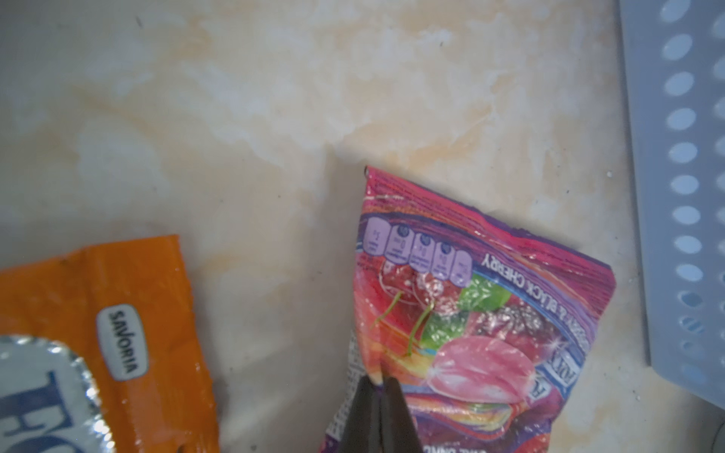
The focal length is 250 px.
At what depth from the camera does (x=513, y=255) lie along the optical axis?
101 millimetres

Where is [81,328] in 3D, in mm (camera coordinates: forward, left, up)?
(71, 81, -23)

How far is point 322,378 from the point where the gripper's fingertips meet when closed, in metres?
0.025

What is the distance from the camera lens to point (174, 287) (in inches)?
3.21

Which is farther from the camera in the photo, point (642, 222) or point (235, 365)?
point (642, 222)

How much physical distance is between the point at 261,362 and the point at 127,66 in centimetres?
10.4

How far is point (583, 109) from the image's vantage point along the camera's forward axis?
0.128 m

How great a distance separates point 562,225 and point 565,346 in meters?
0.061

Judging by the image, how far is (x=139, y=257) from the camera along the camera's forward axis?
77 mm

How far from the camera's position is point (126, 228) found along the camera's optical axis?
0.084 metres

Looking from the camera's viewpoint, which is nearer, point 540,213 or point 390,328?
point 390,328

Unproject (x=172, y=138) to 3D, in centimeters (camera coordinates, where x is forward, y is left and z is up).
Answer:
(8.4, 6.6, 3.1)

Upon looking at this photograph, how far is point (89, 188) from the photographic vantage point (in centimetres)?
8.0

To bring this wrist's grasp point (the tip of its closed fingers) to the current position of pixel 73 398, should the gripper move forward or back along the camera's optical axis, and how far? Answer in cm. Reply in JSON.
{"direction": "back", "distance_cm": 2.4}

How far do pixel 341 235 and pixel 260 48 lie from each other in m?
0.068

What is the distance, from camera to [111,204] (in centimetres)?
8.2

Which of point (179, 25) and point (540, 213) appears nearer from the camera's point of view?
point (179, 25)

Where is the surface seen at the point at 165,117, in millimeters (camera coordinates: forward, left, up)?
(83, 68, 38)

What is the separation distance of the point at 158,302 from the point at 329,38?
0.103 meters

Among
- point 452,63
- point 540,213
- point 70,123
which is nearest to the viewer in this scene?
point 70,123

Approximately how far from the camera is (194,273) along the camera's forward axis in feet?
0.297

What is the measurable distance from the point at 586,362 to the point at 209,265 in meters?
0.204

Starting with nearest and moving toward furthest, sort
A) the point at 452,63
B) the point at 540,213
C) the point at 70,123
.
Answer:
the point at 70,123
the point at 452,63
the point at 540,213

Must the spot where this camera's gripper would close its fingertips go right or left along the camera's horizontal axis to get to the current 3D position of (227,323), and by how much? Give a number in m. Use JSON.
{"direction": "left", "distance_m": 0.054}

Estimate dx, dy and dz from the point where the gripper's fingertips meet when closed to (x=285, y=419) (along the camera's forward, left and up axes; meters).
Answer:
(0.010, 0.036, -0.020)

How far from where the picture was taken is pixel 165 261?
80 millimetres
